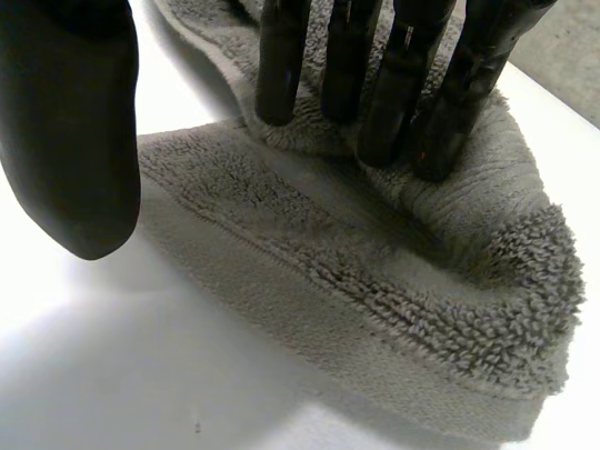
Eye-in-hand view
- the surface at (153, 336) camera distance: 12.2 cm.
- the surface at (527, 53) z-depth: 60.3 cm.
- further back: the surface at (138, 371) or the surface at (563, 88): The surface at (563, 88).
